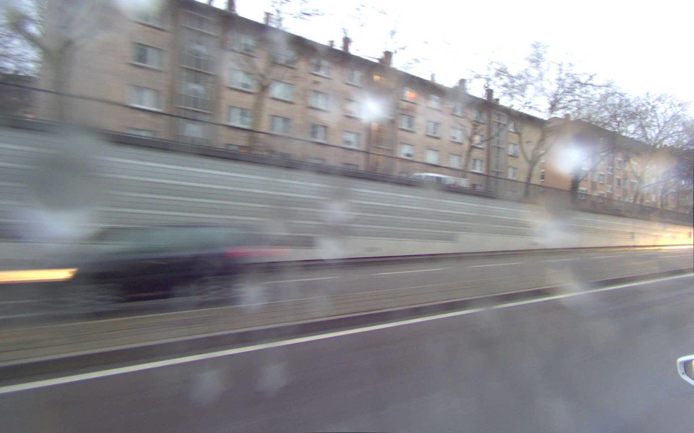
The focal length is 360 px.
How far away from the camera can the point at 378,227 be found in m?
16.3

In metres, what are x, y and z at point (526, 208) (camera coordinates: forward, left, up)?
(22.05, -10.96, 0.64)

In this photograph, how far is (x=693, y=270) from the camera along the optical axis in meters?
10.8

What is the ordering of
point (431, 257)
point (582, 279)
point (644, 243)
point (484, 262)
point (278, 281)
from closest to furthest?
point (278, 281)
point (582, 279)
point (431, 257)
point (484, 262)
point (644, 243)

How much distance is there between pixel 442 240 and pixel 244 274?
1345cm

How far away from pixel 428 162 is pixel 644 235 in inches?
765

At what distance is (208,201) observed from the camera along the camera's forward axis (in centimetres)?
1263

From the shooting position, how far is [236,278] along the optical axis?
6594mm

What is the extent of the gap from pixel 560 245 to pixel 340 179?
56.8 feet

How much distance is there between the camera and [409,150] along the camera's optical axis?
3539 centimetres

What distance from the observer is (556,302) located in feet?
23.1

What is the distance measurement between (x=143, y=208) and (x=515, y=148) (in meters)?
42.6

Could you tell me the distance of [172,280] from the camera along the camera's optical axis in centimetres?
606

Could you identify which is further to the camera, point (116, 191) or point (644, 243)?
point (644, 243)

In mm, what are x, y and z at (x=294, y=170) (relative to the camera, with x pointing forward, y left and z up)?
(14241, 2231, 1885)

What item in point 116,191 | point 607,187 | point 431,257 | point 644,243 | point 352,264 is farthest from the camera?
point 607,187

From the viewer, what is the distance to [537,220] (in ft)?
73.9

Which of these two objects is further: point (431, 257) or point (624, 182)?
point (624, 182)

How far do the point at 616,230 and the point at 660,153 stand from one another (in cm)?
2505

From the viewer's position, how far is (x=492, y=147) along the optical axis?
4095cm

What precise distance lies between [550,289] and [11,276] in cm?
1380

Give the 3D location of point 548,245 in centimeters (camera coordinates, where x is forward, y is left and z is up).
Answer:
(2316, -1294, -168)

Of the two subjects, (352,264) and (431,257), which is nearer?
(352,264)
